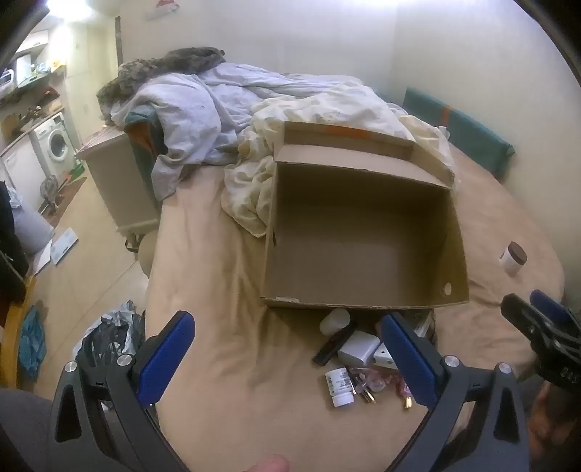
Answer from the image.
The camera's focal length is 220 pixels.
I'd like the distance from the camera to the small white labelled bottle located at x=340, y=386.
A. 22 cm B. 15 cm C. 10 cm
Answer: A.
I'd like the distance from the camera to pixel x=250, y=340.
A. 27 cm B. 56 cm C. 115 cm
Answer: A.
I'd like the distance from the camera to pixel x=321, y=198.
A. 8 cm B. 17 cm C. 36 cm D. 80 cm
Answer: C.
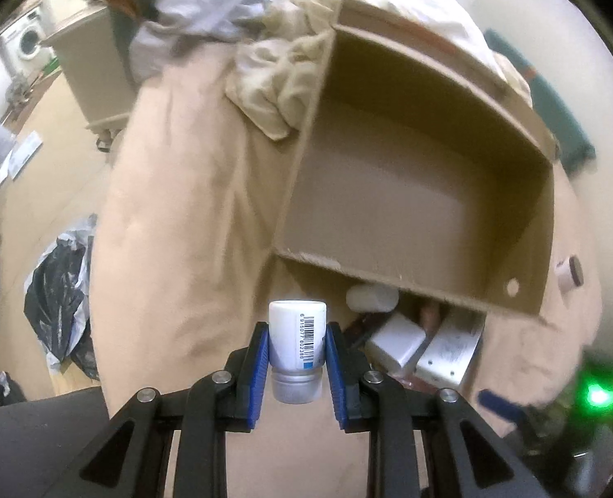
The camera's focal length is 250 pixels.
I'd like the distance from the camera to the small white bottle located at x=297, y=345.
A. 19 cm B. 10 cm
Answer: B.
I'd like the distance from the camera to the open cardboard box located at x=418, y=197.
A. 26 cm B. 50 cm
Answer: A.
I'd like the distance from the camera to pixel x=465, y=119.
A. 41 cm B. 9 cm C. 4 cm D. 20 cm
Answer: D.
